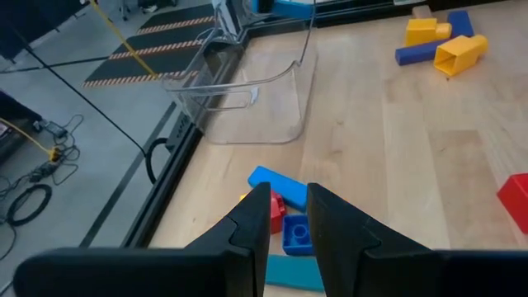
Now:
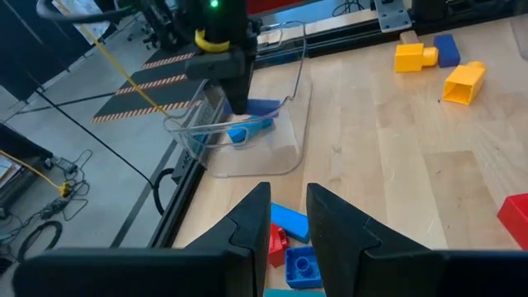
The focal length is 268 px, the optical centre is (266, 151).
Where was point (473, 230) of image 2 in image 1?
[472, 207]
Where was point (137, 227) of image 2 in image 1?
[128, 194]
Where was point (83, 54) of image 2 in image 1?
[74, 13]
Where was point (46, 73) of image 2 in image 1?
[35, 32]
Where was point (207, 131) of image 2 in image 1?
[208, 93]
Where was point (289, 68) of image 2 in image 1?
[294, 37]
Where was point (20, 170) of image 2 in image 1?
[7, 131]
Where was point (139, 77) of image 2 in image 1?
[135, 42]
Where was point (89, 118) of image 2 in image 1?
[80, 82]
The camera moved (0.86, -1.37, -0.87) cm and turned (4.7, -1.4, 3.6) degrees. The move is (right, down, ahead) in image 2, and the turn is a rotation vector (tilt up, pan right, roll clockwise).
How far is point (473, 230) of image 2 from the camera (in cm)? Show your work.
In image 1: (472, 207)
Lens distortion: small
With the camera's turn undone = (472, 207) rotated by (-4.7, 1.4, -3.6) degrees = (491, 218)
Disparity in x = 491 - 473 = 18 px
Pixels from centre = 491 - 266 = 225 px
Depth = (focal length * move right - pixels from centre * move ahead) / disparity = (268 * 0.86 - 225 * (-0.87)) / 18 = (230.48 - (-195.75)) / 18 = 426.23 / 18 = 23.7 cm
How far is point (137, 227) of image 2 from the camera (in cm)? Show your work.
In image 1: (128, 194)
Lens distortion: small
With the camera's turn undone = (128, 194) rotated by (-4.7, 1.4, -3.6) degrees = (137, 225)
Disparity in y = 225 - 227 = -2 px, too small to triangulate
Estimated depth: about 156.6 cm
